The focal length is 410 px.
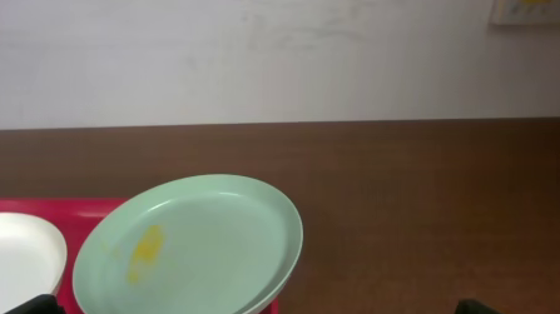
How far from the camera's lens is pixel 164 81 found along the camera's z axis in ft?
1.953

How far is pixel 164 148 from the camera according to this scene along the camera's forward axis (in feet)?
1.809

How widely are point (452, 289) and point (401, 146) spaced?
260mm

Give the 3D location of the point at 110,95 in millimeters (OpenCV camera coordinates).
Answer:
(-255, -92, 598)

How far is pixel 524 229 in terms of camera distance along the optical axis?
404 mm

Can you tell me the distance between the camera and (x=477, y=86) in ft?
2.093

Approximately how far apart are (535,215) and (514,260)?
0.089 metres

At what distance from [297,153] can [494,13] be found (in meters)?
0.337

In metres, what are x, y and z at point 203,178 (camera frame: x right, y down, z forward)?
(-0.078, 0.022, 0.410)

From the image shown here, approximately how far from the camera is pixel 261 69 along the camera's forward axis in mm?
598

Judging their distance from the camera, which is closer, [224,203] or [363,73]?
[224,203]

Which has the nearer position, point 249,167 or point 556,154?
point 249,167

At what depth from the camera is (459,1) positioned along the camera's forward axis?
57.8cm

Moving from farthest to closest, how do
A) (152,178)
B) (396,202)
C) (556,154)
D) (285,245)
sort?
(556,154), (152,178), (396,202), (285,245)

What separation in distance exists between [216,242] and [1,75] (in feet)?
1.498

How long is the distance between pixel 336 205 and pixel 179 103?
30.8 cm

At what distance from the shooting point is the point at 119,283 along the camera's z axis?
317 mm

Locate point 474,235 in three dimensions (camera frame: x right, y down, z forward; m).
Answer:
(0.183, 0.075, 0.394)

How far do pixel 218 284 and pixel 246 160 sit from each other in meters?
0.229

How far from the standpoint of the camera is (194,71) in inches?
23.30

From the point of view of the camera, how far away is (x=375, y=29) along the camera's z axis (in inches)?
23.02

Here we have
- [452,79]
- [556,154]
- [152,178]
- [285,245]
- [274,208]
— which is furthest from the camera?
[452,79]

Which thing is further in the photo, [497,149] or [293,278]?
[497,149]
